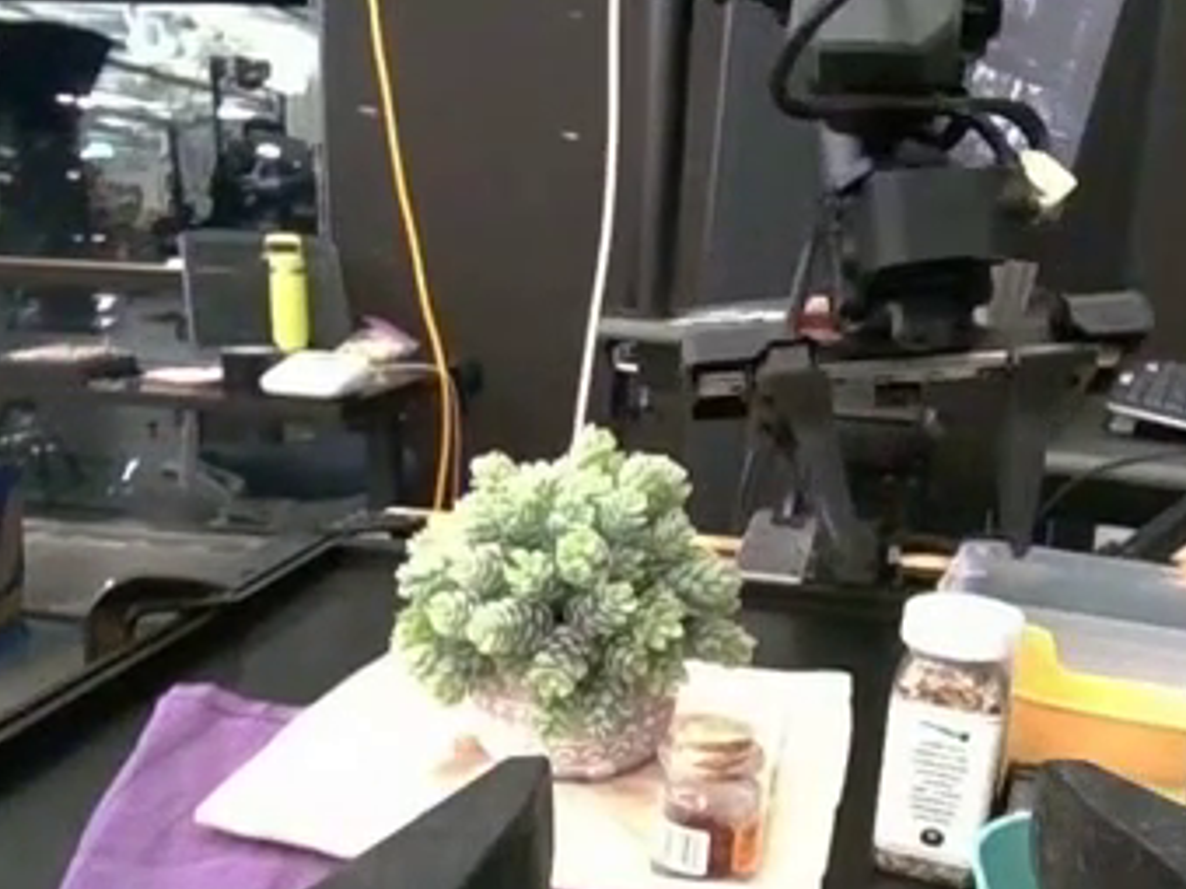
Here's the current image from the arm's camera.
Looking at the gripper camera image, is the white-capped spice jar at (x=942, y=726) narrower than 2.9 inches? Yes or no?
yes
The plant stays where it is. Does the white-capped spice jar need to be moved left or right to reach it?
left
